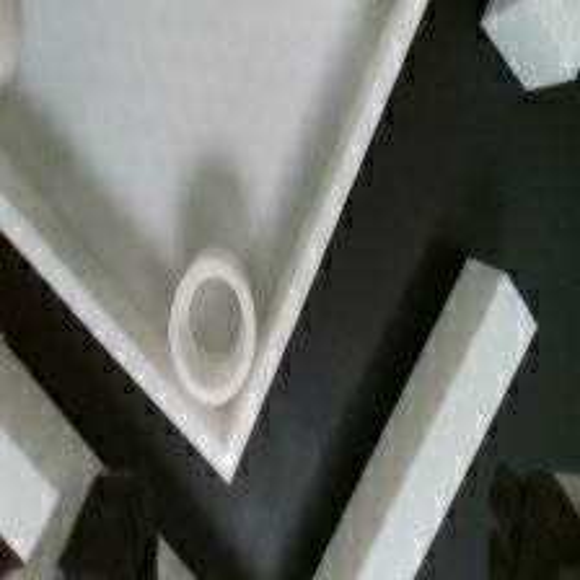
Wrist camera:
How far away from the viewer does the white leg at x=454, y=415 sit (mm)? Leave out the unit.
172

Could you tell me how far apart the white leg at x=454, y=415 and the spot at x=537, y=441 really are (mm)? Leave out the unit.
71

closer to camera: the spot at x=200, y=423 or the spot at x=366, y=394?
spot at x=200, y=423

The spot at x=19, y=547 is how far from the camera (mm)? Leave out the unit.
161

